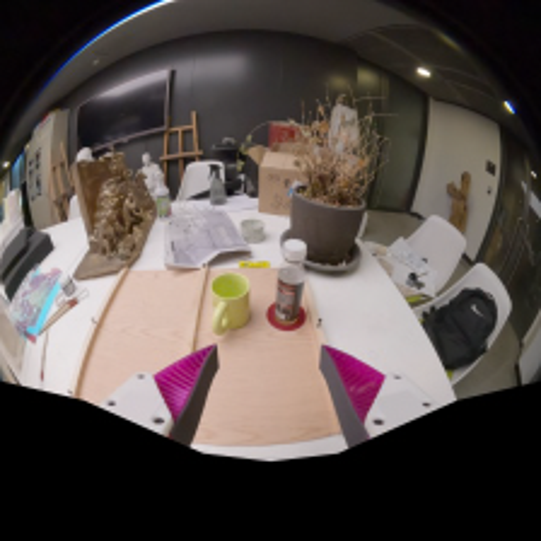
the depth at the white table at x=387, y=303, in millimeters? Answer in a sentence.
Along the camera's viewing axis, the white table at x=387, y=303 is 526 mm out.
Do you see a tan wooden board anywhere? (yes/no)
Yes.
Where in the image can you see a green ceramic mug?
x=230, y=300
